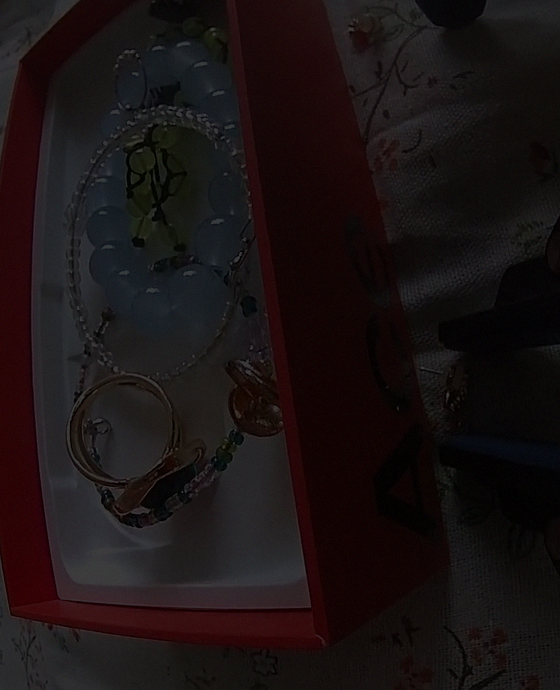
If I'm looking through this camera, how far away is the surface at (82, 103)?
about 6.0 inches
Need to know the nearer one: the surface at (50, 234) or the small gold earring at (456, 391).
the small gold earring at (456, 391)
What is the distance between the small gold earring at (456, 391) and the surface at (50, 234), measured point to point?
about 4.7 inches
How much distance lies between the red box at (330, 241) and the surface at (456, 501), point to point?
about 2.4 inches
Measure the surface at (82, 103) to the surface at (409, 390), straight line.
about 5.3 inches
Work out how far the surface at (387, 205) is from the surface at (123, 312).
about 2.7 inches
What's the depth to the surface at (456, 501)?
about 4.3 inches
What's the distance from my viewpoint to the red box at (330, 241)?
about 3.9 inches
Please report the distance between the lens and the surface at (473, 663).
about 3.8 inches
